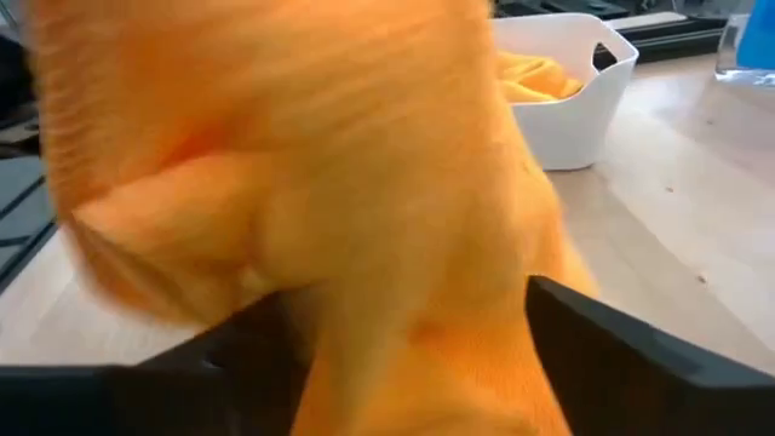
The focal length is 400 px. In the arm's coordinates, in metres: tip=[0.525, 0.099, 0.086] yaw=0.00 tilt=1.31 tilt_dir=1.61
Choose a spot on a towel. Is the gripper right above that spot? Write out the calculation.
Towel: pixel (286, 151)
Where the gripper would land: (427, 286)
Offset right in the picture ≈ -0.024 m
Offset up in the picture ≈ -0.003 m
Picture right, in the arm's axes = (cos(yaw), sin(yaw)) = (cos(0.00), sin(0.00)) = (1.000, 0.000)
Picture up, in the arm's axes = (-sin(yaw), cos(yaw)) = (0.000, 1.000)
Move = offset right × picture right + offset up × picture up = -0.024 × (1.000, 0.000) + (-0.003) × (0.000, 1.000) = (-0.024, -0.003) m
Goal = tip + move = (0.525, 0.099) + (-0.024, -0.003) = (0.501, 0.096) m
Distance to move = √((-0.024)² + (-0.003)²) = 0.024 m
Lined up (within 0.02 m)? 0.024 ≥ 0.02, so no
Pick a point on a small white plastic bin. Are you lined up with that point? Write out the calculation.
Small white plastic bin: pixel (563, 126)
Where the gripper would land: (427, 286)
Offset right in the picture ≈ 0.104 m
Offset up in the picture ≈ 0.181 m
Picture right, in the arm's axes = (cos(yaw), sin(yaw)) = (cos(0.00), sin(0.00)) = (1.000, 0.000)
Picture up, in the arm's axes = (-sin(yaw), cos(yaw)) = (0.000, 1.000)
Move = offset right × picture right + offset up × picture up = 0.104 × (1.000, 0.000) + 0.181 × (0.000, 1.000) = (0.104, 0.181) m
Goal = tip + move = (0.525, 0.099) + (0.104, 0.181) = (0.629, 0.280) m
Distance to move = √(0.104² + 0.181²) = 0.209 m
Lined up (within 0.02 m)? 0.209 ≥ 0.02, so no
